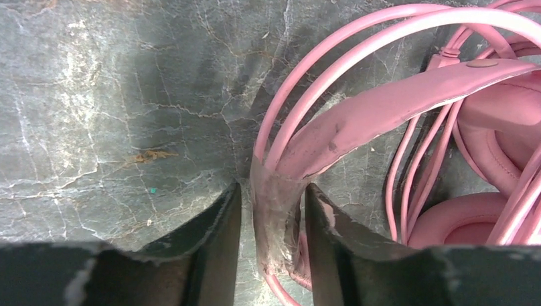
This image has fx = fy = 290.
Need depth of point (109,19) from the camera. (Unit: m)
0.106 metres.
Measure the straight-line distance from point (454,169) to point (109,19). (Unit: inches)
9.4 inches.
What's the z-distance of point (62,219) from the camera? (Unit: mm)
130 millimetres.
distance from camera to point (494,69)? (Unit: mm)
114 millimetres.
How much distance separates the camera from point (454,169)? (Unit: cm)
21.9 centimetres.
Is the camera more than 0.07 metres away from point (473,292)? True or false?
False.
